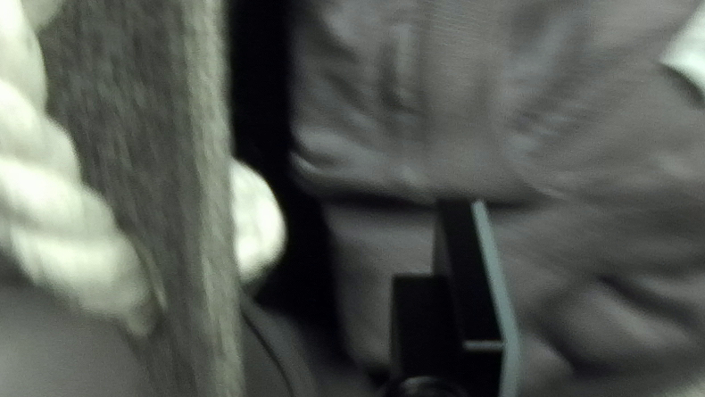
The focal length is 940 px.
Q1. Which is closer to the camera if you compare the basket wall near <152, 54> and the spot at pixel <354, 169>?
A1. the basket wall near <152, 54>

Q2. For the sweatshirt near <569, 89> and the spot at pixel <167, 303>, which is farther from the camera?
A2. the sweatshirt near <569, 89>

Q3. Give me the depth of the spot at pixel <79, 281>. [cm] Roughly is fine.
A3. 15 centimetres

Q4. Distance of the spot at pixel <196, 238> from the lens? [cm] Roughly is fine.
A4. 14 centimetres

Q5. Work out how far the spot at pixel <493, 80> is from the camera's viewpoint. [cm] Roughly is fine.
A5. 23 centimetres

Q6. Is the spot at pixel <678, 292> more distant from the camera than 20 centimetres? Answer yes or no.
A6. yes

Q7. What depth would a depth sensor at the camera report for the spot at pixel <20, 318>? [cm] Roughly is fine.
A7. 26 centimetres

